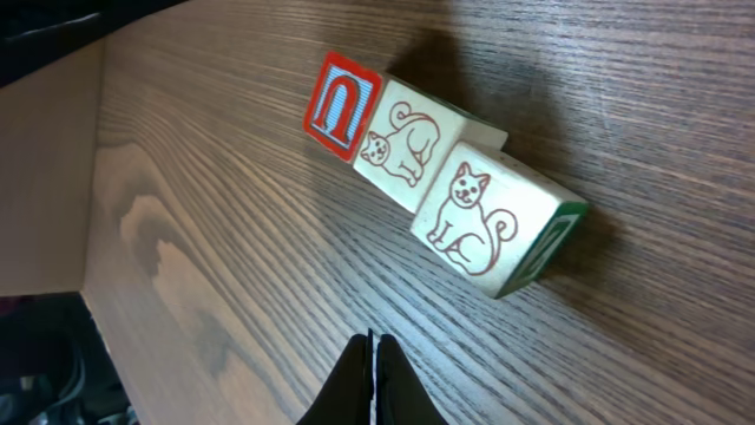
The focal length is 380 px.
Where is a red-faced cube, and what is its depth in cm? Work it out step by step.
Pixel: (349, 84)
Endpoints: (324, 144), (357, 64)
Apparent size = sqrt((357 - 324)^2 + (144 - 64)^2) = 87 px
Physical size ≈ 2.9 cm
Distance = focal length * physical size / apparent size = 380 * 2.9 / 87 = 12.7 cm
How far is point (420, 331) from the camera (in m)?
0.144
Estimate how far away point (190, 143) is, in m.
0.270
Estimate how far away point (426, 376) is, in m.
0.143
